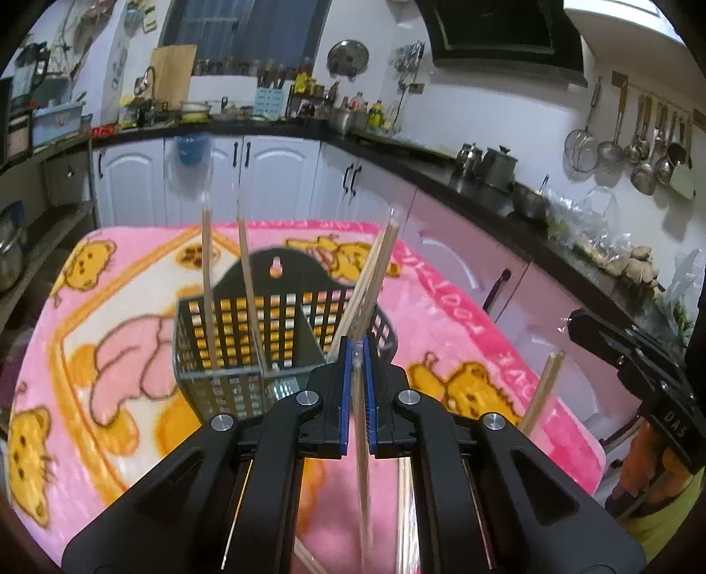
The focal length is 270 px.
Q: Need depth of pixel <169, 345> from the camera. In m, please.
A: That's 0.279 m.
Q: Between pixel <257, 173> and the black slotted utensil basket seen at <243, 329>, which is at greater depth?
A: Pixel <257, 173>, by depth.
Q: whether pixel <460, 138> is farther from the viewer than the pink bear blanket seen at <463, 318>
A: yes
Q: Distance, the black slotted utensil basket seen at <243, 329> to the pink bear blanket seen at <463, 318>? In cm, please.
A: Close to 37.8 cm.
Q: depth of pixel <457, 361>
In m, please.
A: Its depth is about 0.368 m.
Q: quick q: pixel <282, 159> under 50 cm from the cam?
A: no
